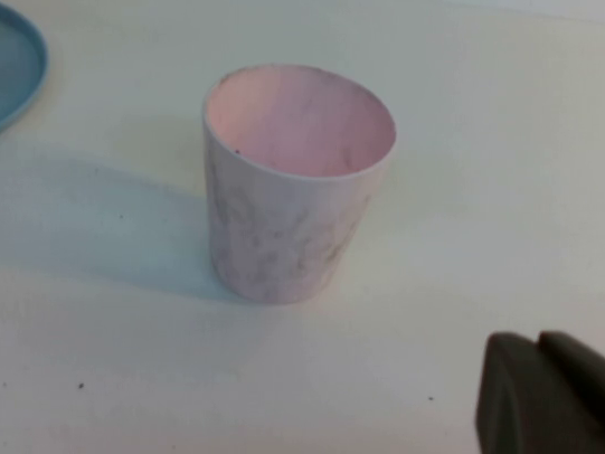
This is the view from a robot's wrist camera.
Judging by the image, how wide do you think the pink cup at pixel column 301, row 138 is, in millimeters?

About 67mm.

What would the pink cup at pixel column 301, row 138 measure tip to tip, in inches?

About 4.1in.

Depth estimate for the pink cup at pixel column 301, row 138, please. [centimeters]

About 31.4cm.

